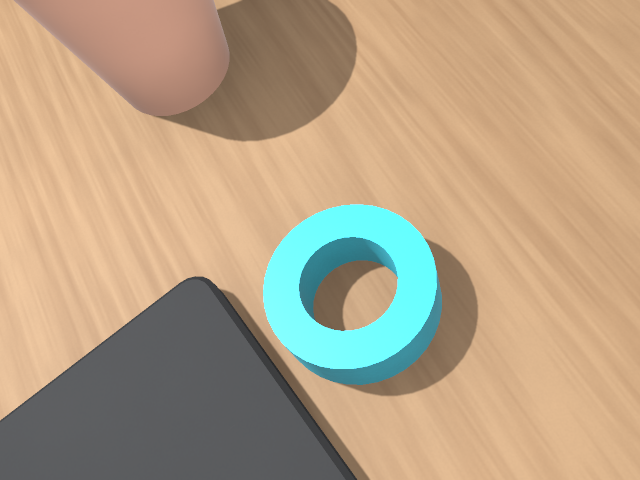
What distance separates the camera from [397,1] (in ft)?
0.966

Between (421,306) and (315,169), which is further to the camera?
(315,169)

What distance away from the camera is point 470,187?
25.0cm

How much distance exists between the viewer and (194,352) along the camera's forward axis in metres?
0.234

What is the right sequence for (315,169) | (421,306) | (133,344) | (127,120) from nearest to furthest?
(421,306) → (133,344) → (315,169) → (127,120)

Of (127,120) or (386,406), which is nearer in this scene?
(386,406)

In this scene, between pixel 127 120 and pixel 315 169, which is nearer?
pixel 315 169

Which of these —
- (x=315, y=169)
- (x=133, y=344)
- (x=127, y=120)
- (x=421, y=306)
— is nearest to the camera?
(x=421, y=306)

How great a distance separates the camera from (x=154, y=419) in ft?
0.746

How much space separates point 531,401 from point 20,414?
0.551ft

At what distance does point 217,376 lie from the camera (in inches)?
9.00

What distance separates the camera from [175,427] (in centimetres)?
22.4

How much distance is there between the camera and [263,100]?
28.9cm

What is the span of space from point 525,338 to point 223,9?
196mm

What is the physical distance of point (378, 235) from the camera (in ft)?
0.750

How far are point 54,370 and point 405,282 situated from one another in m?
0.134

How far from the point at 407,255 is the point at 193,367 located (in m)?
0.079

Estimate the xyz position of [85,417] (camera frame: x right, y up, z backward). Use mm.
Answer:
(-77, -59, -233)

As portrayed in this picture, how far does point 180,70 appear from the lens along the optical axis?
27.3 centimetres

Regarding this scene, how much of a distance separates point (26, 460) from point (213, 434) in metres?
0.065

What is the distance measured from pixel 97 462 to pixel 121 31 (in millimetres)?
144

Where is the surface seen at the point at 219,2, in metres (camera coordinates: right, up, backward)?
(-0.045, 0.107, -0.319)

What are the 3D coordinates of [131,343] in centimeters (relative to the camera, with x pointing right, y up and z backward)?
(-6.4, -3.5, -24.1)
